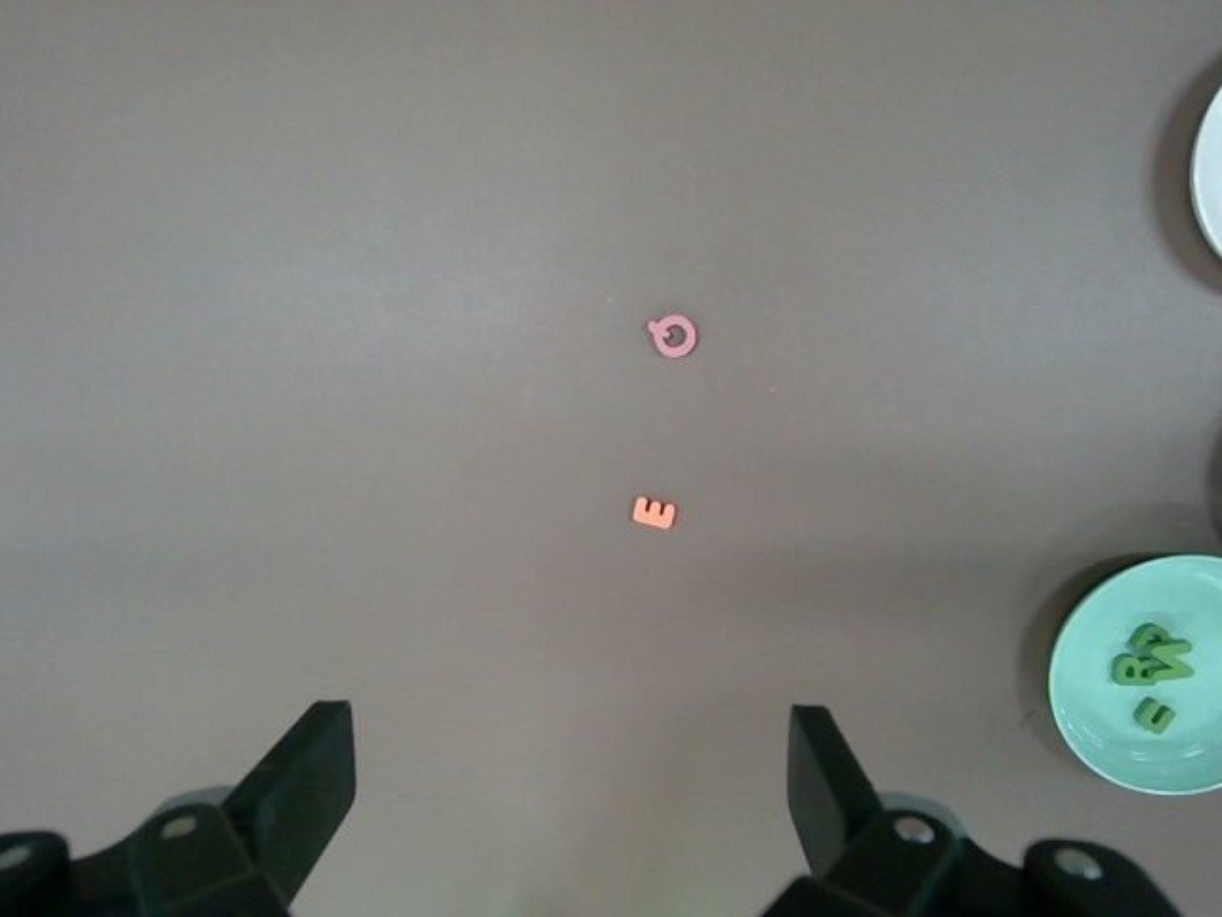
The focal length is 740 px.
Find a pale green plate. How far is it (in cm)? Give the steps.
Pixel: (1173, 593)
Endpoints: (1135, 566), (1135, 789)
Size in the image = 789 − 566 = 223 px
Physical size ≈ 18.4 cm
Depth = focal length × physical size ÷ size in the image = 740 × 18.4 ÷ 223 = 61.1 cm
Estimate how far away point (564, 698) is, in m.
0.64
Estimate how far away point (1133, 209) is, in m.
0.56
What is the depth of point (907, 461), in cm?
59.5
